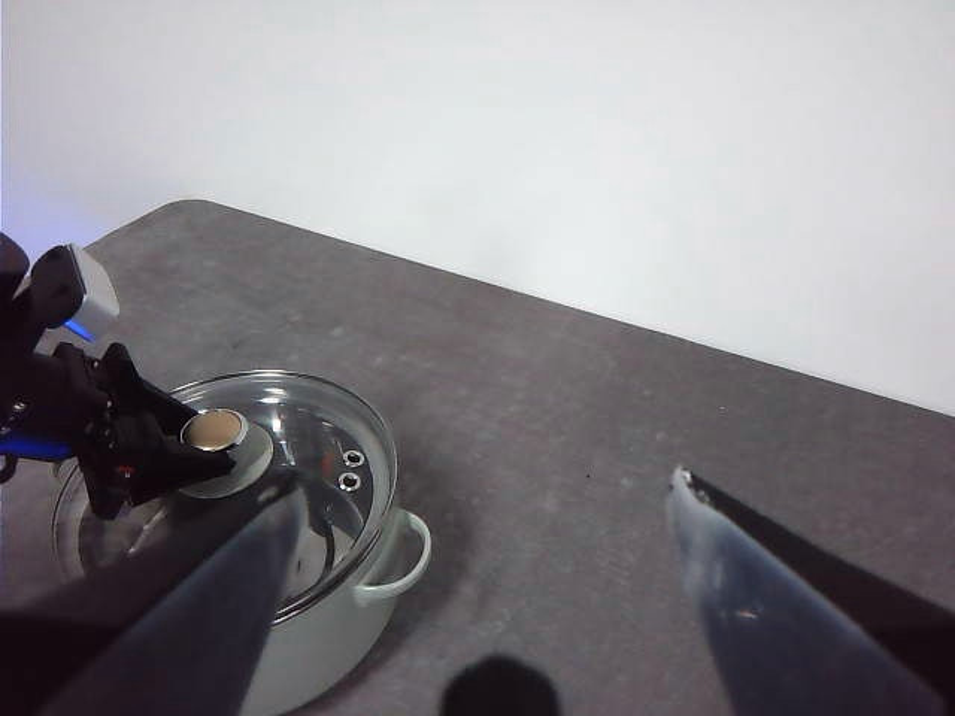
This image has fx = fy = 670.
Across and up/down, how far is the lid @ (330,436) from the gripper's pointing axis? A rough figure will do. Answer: Go 13 centimetres left and 19 centimetres down.
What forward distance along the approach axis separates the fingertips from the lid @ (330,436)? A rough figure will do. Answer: Roughly 37 centimetres.
